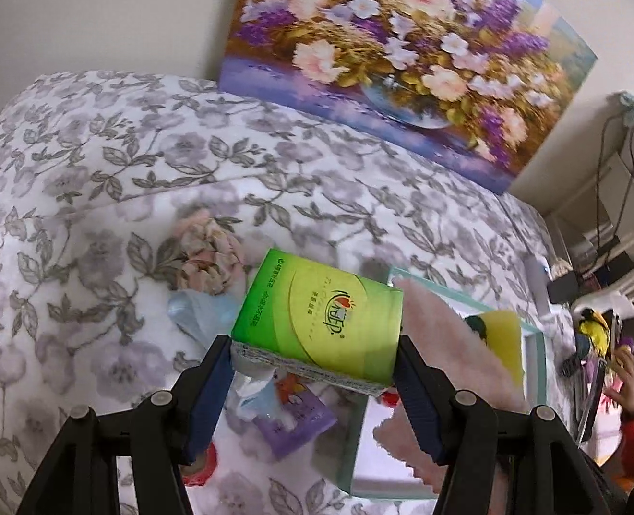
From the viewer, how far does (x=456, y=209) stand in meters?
0.445

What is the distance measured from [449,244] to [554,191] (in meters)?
0.480

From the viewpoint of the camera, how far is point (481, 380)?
0.131 metres

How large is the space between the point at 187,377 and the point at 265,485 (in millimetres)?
193

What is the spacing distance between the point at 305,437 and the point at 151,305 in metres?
0.183

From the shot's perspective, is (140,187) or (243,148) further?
(243,148)

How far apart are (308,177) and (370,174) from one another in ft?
0.362

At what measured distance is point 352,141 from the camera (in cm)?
45.1

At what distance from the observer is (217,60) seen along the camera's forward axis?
43.9 centimetres

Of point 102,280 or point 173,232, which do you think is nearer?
point 102,280

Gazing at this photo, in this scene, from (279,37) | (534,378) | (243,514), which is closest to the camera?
(243,514)

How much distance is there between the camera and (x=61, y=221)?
0.231 metres

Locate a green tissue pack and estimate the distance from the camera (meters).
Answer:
(321,319), 0.108 meters

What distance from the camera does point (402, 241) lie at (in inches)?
14.74

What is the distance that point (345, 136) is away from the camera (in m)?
0.453

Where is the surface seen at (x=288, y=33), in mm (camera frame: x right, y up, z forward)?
(-41, 342, 354)

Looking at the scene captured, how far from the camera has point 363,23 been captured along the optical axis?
33.2 centimetres

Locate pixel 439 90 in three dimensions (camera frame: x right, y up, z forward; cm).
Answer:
(20.2, 27.5, 39.8)
